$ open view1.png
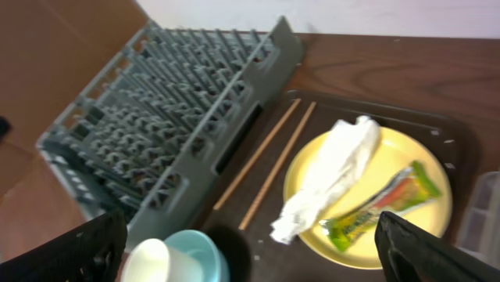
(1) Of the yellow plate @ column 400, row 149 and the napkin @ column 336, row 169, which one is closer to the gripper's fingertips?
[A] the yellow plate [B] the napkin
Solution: [B] the napkin
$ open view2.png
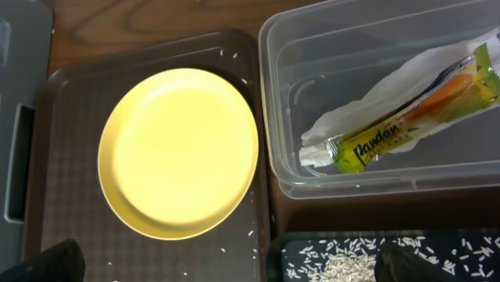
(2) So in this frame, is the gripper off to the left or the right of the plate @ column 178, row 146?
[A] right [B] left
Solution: [A] right
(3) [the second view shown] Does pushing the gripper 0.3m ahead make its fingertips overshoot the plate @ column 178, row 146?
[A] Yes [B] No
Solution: [A] Yes
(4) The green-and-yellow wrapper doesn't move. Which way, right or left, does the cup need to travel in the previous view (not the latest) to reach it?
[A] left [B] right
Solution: [B] right
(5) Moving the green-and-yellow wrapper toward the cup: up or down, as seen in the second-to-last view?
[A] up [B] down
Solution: [B] down
